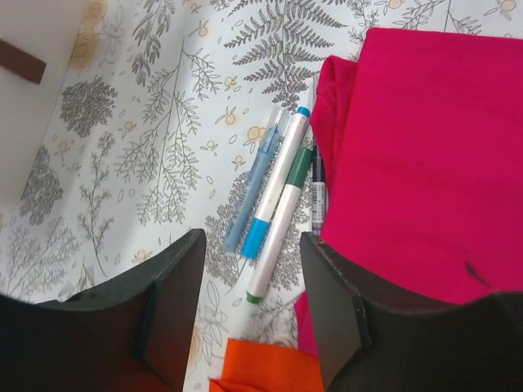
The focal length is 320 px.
Query: If someone blew on the magenta cloth seen at (423,155) from the side facing away from the middle of the photo, which way would it drift in the image, left or right?
Result: Left
Query: A person stands in front of the camera, facing it. Which of their hands, left or right, is nearer to the magenta cloth seen at (423,155)?
Result: Left
